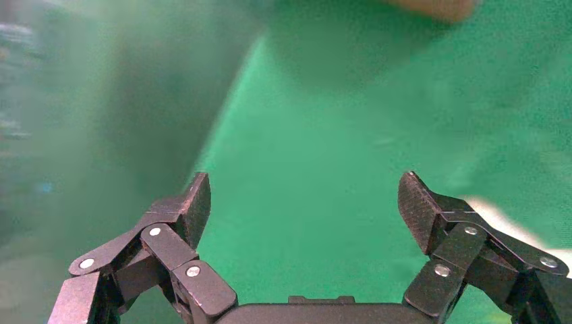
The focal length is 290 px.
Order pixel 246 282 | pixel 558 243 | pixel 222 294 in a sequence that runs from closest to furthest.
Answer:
pixel 222 294
pixel 558 243
pixel 246 282

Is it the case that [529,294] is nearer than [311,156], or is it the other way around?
[529,294]

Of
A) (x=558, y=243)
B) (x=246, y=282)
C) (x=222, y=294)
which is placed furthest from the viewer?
(x=246, y=282)

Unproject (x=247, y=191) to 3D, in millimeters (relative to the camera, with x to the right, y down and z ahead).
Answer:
(-38, 25, 284)

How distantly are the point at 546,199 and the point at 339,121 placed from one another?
14.5 centimetres

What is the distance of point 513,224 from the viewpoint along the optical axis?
0.627 ft

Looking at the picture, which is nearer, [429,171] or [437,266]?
[437,266]

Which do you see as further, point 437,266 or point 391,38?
point 391,38

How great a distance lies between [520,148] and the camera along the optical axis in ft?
0.615

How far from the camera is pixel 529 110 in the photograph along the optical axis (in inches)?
7.27

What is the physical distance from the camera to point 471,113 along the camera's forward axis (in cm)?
19.8

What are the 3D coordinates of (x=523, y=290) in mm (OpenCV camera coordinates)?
(74, 39, 91)

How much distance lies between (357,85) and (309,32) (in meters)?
0.064

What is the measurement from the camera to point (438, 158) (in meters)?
0.209

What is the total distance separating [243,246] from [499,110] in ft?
0.781

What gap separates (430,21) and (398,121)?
73mm

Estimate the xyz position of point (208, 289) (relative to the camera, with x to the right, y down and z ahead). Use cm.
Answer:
(-2.1, 3.4, 8.0)

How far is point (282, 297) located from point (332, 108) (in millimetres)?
177

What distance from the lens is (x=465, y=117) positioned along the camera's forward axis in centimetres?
20.0

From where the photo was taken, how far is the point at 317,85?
24.7 centimetres

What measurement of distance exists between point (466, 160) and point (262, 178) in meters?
0.165

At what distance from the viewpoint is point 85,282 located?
0.084 m

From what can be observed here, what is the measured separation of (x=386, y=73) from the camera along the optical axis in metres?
0.221
